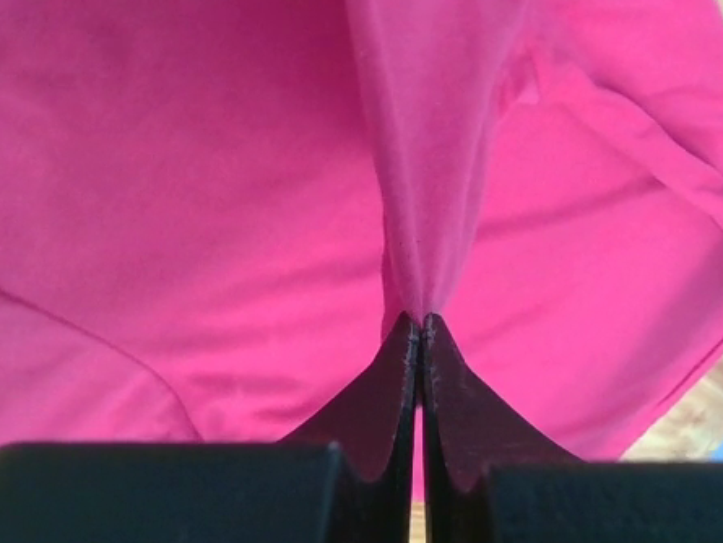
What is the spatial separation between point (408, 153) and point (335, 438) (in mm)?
124

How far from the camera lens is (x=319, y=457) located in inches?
1.38

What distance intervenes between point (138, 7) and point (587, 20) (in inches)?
7.20

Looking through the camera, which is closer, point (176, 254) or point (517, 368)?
point (176, 254)

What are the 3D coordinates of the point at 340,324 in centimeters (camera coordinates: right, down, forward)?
(-1.0, 2.5, 30.7)

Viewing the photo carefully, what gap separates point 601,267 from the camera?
14.88 inches

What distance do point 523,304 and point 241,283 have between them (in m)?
0.173

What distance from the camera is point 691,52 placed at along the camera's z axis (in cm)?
29.9

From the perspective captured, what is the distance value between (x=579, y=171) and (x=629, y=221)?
0.223 ft

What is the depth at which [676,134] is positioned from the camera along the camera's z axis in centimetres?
33.1

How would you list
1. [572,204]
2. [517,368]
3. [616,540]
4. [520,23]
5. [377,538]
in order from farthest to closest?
[517,368] > [572,204] > [520,23] > [377,538] > [616,540]

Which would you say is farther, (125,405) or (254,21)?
(125,405)

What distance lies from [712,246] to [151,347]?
0.371m

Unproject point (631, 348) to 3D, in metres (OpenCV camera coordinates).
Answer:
(0.197, 0.057, 0.448)

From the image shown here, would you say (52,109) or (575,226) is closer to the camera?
(52,109)

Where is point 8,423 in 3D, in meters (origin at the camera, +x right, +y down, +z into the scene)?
(-0.135, 0.058, 0.258)

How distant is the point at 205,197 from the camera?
241mm

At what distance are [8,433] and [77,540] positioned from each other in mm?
263

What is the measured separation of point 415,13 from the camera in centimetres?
20.3

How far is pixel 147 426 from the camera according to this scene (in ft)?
0.932

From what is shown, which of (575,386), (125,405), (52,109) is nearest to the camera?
(52,109)

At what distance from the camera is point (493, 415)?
8.9 centimetres

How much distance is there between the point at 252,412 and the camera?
309mm
